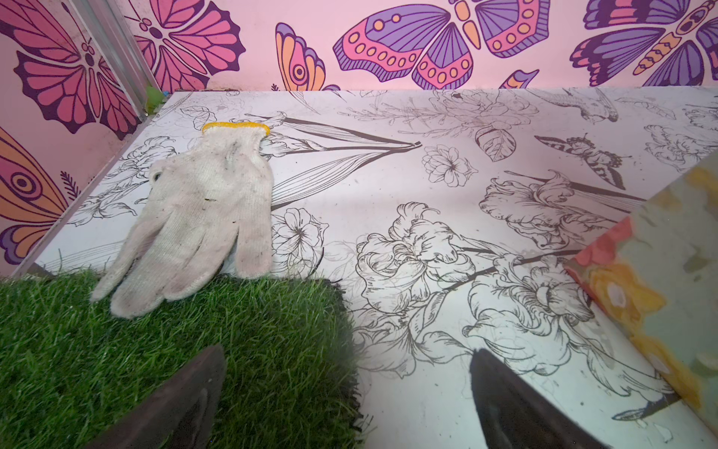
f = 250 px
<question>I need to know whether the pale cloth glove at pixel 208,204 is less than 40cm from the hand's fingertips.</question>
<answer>yes</answer>
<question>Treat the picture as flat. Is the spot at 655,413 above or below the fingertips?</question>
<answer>below</answer>
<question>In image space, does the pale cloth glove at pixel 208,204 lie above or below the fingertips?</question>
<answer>above</answer>
